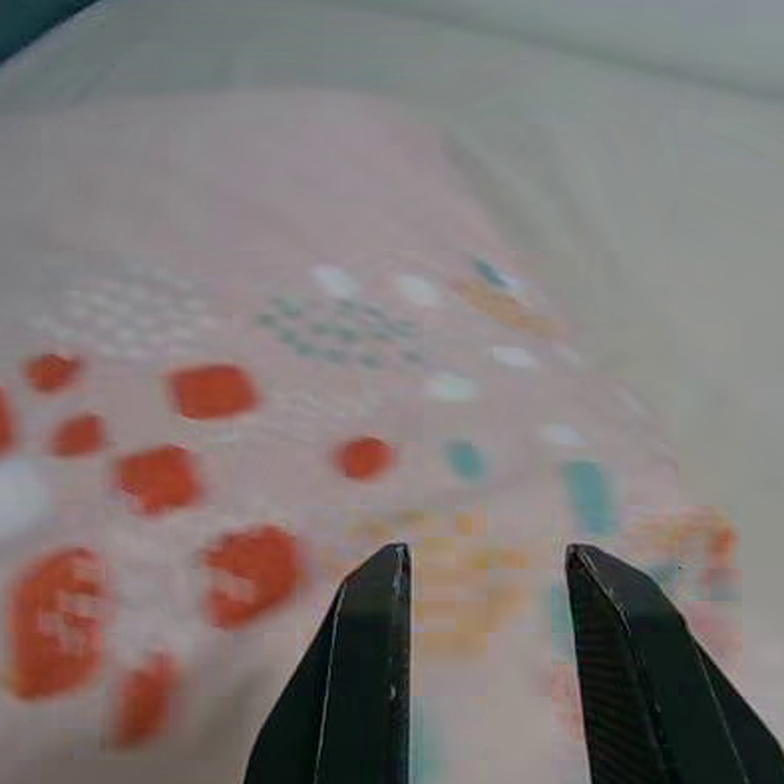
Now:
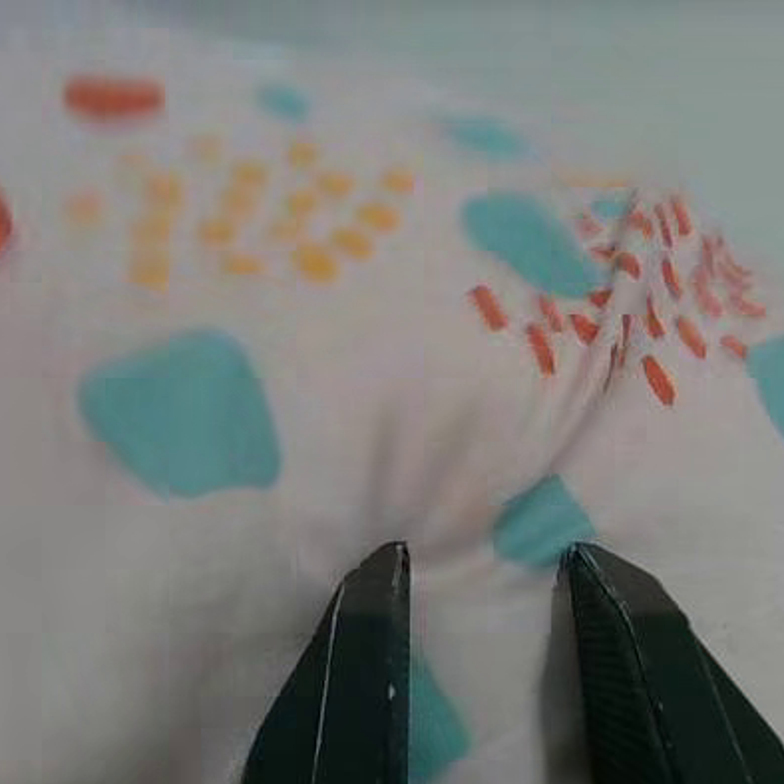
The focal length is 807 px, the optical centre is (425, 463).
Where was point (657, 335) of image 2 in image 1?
hidden
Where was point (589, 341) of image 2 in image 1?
hidden
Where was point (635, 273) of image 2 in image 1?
hidden
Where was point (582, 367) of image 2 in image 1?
hidden
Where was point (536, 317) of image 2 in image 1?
hidden
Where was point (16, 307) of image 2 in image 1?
hidden
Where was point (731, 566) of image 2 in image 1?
out of view
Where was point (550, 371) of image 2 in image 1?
hidden
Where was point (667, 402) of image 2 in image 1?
hidden
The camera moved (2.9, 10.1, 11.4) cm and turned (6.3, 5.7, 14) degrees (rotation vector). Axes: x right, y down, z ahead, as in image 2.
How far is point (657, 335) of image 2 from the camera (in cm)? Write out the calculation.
Match in image 1: hidden, so can't triangulate
Depth by eye ≈ 13.3 cm
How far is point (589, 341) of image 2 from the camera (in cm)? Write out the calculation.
Match in image 1: hidden, so can't triangulate
Depth by eye ≈ 12.8 cm
